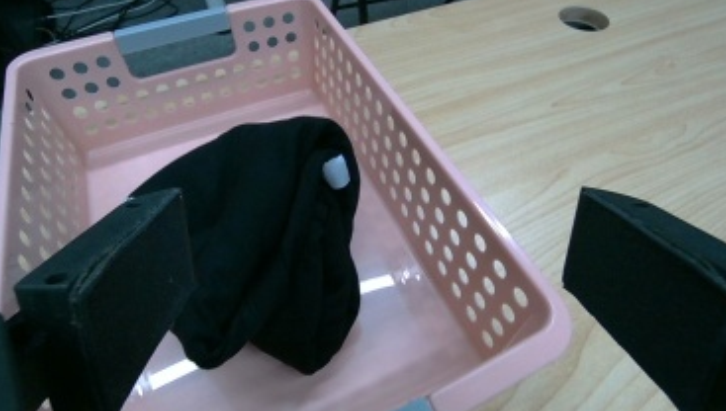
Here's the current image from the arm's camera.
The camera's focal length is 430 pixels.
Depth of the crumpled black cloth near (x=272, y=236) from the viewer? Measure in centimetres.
18.9 cm
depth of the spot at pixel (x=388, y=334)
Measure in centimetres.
24.3 cm
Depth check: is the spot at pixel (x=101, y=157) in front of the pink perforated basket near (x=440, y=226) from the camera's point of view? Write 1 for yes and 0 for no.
0
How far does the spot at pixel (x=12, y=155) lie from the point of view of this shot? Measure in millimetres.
216 mm
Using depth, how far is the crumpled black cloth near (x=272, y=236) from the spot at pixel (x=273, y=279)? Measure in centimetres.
1.9 cm
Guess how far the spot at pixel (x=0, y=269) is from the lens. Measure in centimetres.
17.5 cm
